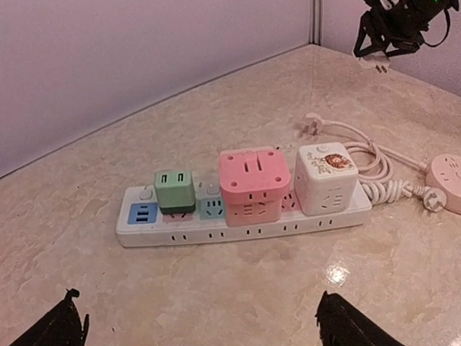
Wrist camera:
Am I to the right of the strip near <239, 231>, meaning I should slide left? Answer yes or no.

No

So how far away from us is the strip near <239, 231> in this picture? Give it in cm. Leave out the unit.

34.0

